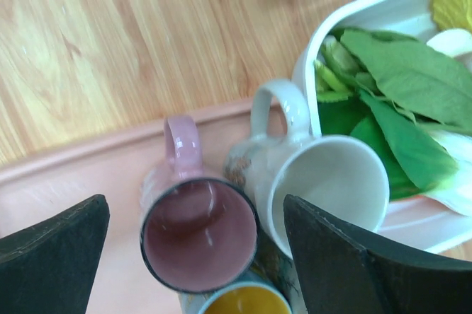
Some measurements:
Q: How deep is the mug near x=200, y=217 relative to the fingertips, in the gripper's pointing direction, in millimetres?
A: Roughly 89 millimetres
